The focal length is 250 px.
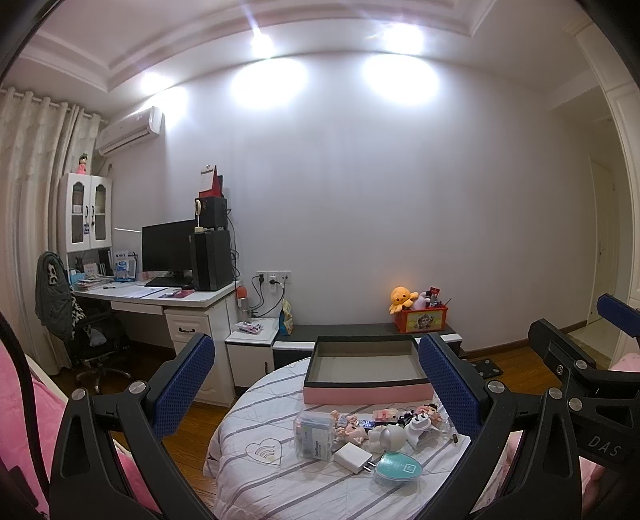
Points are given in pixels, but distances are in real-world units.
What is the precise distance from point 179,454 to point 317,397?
1.06 metres

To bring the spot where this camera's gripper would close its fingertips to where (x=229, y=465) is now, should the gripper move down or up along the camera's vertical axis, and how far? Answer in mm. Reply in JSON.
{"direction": "down", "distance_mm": 284}

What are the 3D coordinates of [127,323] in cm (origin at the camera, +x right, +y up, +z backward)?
(-187.9, -59.2, -188.8)

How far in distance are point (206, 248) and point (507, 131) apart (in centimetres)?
251.5

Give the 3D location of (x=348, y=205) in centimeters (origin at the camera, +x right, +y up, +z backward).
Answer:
(21.9, 38.0, -157.6)

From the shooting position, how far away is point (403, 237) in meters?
1.57

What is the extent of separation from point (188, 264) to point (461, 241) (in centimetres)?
192.7

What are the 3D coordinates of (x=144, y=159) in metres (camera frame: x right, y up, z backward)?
(-1.510, 0.924, -1.659)

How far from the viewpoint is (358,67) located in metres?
1.45

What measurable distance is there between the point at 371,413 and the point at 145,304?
136.5 centimetres

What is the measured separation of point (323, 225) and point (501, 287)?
149.4 centimetres

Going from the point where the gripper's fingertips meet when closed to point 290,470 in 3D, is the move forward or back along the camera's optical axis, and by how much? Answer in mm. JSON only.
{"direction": "forward", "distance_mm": 143}

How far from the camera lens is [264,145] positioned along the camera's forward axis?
157.4 centimetres

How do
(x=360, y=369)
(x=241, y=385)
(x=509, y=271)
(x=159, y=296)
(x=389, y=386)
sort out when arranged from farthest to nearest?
(x=509, y=271)
(x=241, y=385)
(x=159, y=296)
(x=360, y=369)
(x=389, y=386)

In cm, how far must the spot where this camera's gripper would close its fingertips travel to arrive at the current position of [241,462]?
33.7

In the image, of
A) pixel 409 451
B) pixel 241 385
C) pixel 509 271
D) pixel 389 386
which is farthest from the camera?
pixel 509 271

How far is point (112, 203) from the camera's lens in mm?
1735

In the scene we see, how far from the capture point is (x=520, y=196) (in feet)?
4.75

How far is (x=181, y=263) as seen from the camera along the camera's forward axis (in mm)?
1548

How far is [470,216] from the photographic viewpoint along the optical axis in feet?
4.97

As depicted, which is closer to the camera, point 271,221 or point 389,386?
point 389,386

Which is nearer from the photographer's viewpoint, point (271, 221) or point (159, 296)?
point (159, 296)

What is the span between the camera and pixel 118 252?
1763mm

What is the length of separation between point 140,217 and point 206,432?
1.76 meters

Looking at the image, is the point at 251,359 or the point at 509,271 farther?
the point at 509,271

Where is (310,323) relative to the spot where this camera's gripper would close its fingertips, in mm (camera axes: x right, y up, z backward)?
(-29, -383, -1554)

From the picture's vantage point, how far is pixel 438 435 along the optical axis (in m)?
0.31
